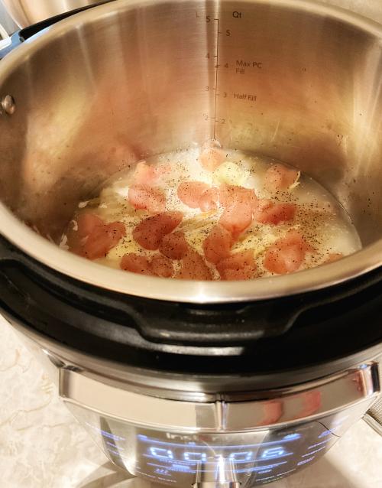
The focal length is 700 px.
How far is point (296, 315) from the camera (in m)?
0.327
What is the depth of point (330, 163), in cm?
52.0
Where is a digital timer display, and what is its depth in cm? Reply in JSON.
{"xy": [215, 451], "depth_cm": 37.8}
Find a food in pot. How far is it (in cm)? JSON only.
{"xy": [211, 219], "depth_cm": 51.5}
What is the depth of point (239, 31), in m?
0.490
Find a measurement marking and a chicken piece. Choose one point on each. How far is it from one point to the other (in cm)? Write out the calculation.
Measurement marking: pixel (215, 82), depth: about 52.4 cm
Chicken piece: pixel (95, 236), depth: about 49.7 cm
Gap in the image plane: about 14.4 cm
Depth gap = 52.4 - 49.7 = 2.7 cm
Straight-line distance = sqrt(gap in the image plane^2 + depth gap^2) = sqrt(14.4^2 + 2.7^2) = 14.7 cm
